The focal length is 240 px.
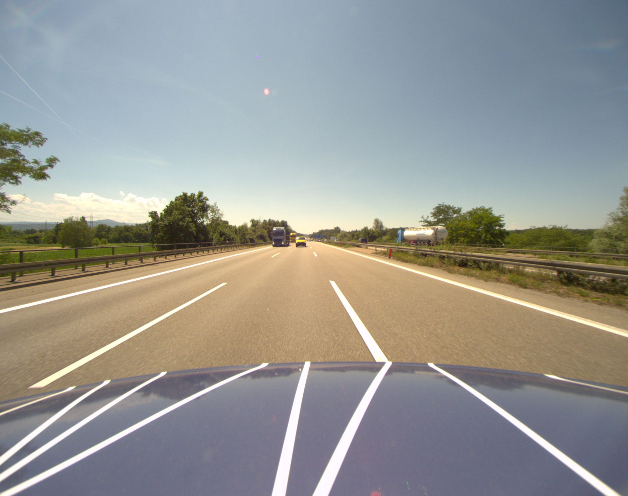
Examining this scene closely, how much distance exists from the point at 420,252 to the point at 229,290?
12667 mm

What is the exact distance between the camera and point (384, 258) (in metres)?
17.7

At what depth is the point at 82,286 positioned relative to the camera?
8.66 meters

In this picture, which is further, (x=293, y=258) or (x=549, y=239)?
(x=549, y=239)

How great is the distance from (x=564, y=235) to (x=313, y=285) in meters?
78.9

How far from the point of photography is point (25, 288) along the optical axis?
795 centimetres

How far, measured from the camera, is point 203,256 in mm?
22008

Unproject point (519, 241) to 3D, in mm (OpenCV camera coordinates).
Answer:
(50290, -1698, 60167)

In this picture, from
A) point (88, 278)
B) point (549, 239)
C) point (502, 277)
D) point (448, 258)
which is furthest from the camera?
point (549, 239)

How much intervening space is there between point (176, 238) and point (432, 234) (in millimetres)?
40507

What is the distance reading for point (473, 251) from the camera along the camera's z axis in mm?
11595

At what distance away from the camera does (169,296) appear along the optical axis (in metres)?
7.18

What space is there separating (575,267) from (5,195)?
22.3 metres

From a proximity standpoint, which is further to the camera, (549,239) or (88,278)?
(549,239)

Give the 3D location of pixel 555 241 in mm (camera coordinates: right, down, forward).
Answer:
(57506, -1691, 58690)

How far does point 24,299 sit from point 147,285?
3.03m

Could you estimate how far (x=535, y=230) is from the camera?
63.5 meters

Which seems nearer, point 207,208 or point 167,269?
point 167,269

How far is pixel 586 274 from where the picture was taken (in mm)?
6564

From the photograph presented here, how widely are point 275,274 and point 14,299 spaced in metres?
8.21

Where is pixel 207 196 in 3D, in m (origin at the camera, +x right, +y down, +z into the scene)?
(-20.34, -9.83, 44.73)

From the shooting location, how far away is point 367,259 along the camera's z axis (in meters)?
17.5

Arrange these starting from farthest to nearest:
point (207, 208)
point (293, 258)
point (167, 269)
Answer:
point (207, 208) > point (293, 258) > point (167, 269)
